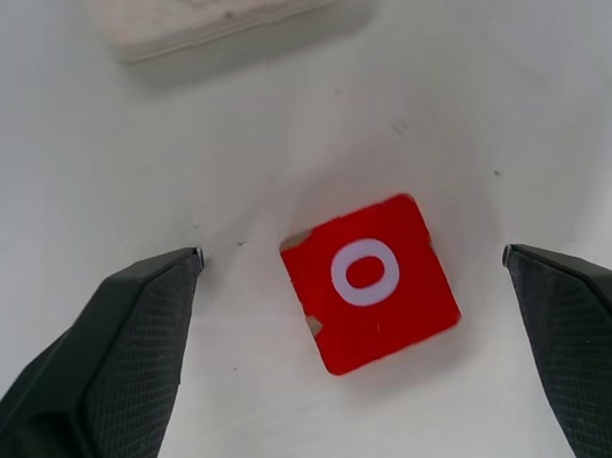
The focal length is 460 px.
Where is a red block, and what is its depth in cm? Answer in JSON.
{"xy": [371, 288], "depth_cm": 10.1}
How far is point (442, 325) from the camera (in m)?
0.10
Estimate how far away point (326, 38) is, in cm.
11.1
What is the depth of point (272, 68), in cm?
10.9
